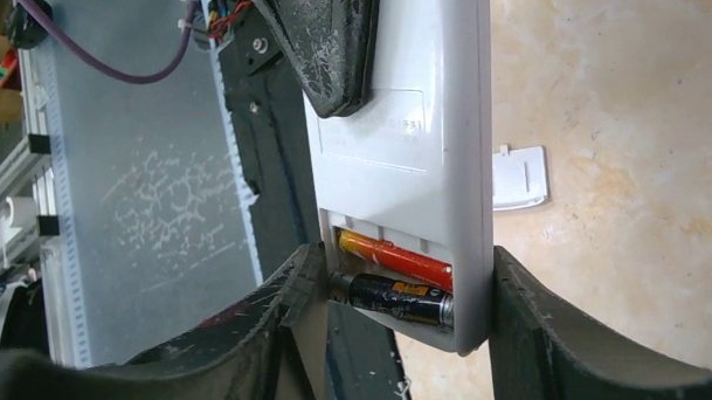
Report fingertip-to-dark battery at <413, 302> range. Give it in cm. Answer in a sentence.
I estimate 2.2 centimeters.
How far is the red-orange battery at <409, 263> from the end effector fingertips, in cm? Answer in a sentence.
Distance is 2.2 centimeters.
